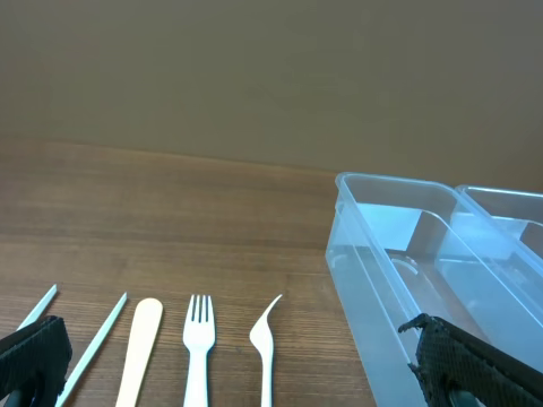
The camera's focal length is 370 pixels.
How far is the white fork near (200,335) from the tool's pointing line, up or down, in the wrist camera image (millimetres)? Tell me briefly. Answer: Move 157 millimetres down.
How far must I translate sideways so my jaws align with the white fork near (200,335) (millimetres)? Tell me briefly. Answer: 36 millimetres left, approximately.
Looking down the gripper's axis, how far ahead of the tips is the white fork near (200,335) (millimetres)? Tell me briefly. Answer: I'd say 152 millimetres.
